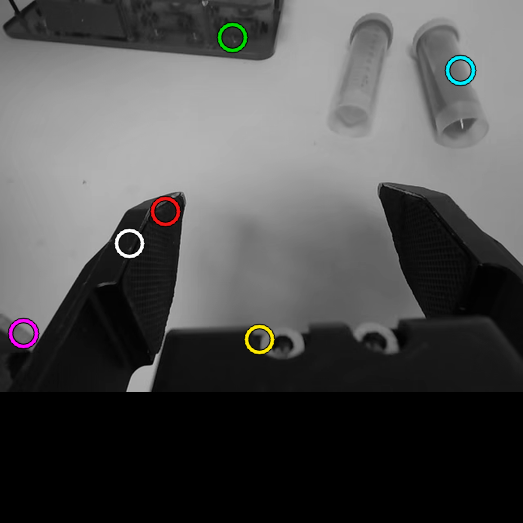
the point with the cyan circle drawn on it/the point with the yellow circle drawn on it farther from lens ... point with the cyan circle drawn on it
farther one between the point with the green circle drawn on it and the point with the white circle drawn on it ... point with the green circle drawn on it
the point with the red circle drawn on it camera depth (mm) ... 86
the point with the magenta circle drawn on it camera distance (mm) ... 148
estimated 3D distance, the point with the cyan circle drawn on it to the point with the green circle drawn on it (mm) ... 172
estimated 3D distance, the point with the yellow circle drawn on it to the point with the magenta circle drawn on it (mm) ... 147
